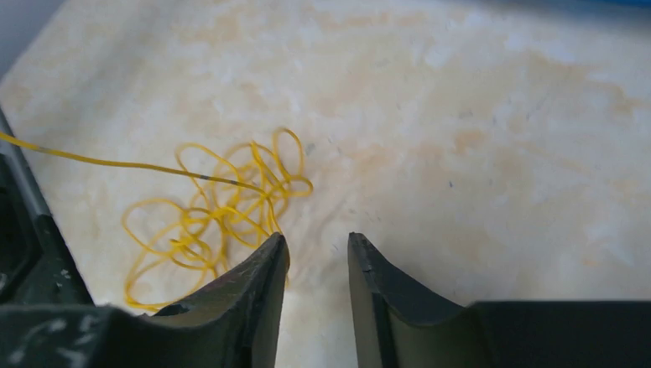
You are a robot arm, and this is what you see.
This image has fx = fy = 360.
Which has the larger depth value, the surface at x=266, y=152 or the surface at x=411, y=144? -> the surface at x=266, y=152
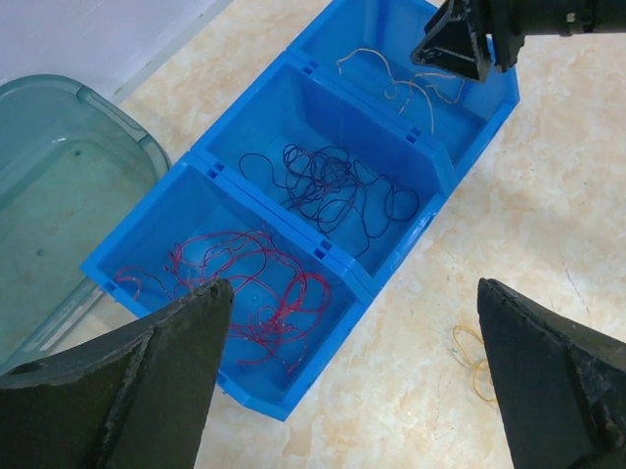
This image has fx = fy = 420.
Which has the larger depth value, the surface at x=191, y=449 or the surface at x=320, y=131? -> the surface at x=320, y=131
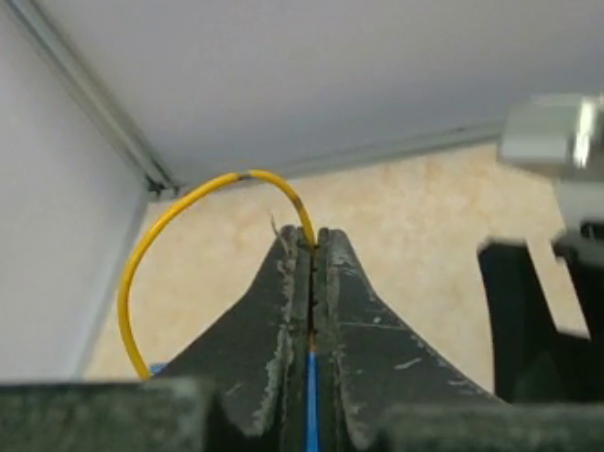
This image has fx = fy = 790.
Which has the larger depth value, the surface at x=508, y=188 or the surface at x=276, y=361? -> the surface at x=508, y=188
